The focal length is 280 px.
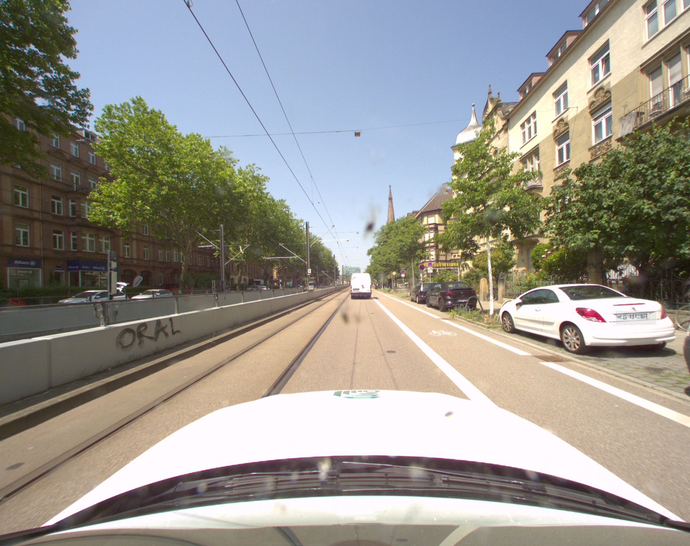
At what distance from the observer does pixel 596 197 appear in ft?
29.3

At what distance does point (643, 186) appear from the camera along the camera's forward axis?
25.9 feet

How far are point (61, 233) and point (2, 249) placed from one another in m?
5.92

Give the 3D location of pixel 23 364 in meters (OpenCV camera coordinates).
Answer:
(-4.10, 1.15, 3.72)

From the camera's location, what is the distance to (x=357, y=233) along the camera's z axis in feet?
168

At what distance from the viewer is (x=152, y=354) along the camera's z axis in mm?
5928

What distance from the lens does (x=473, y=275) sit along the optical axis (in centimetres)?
2320

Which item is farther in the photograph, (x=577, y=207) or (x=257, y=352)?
(x=577, y=207)

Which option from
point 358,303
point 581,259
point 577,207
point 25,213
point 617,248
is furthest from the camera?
point 25,213

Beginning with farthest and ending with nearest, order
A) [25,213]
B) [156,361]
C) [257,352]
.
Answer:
[25,213], [257,352], [156,361]

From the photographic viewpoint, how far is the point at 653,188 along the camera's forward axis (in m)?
7.52

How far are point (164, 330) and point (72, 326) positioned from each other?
389 inches

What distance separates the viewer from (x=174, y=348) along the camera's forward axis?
6.53m

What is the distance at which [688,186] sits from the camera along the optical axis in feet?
23.7

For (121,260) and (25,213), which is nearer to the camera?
(25,213)

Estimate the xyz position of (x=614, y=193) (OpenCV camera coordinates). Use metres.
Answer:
(8.06, -2.34, 8.36)

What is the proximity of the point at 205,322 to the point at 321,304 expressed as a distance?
13.9 meters

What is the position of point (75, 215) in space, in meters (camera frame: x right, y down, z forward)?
(-29.73, -6.19, 32.57)

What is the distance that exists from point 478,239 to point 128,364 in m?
11.8

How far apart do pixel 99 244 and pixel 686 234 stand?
48883mm

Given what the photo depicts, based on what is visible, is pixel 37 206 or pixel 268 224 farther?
pixel 268 224

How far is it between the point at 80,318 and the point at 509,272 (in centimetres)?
2711

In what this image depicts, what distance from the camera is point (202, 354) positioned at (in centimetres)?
651
